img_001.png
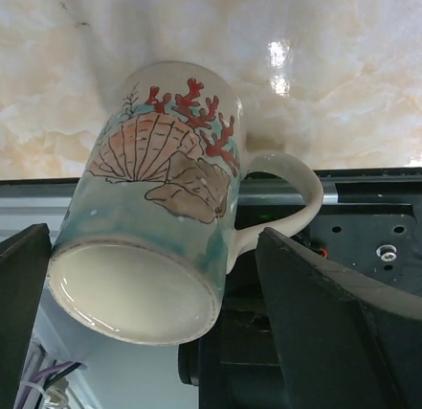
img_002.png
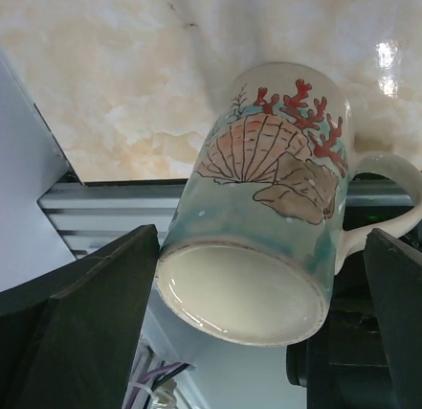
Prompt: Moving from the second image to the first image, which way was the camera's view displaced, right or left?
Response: Right.

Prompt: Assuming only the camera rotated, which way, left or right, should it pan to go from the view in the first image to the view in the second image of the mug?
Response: Left.

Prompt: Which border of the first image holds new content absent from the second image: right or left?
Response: Right.

